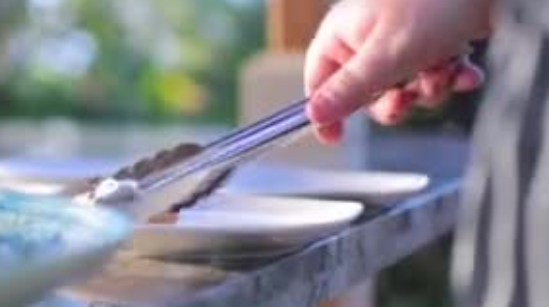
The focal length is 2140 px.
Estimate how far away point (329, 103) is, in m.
1.397
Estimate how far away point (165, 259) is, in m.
1.314
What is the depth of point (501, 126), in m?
1.228
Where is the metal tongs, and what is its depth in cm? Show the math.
Pixel: (188, 168)
Edges: (78, 199), (308, 120)
Size in pixels = sqrt((308 - 78)^2 + (199 - 120)^2) = 243 px
Actual size: about 16.0 cm
Distance from the camera = focal length * actual size / size in pixels = 2140 * 16.0 / 243 = 140.9 cm
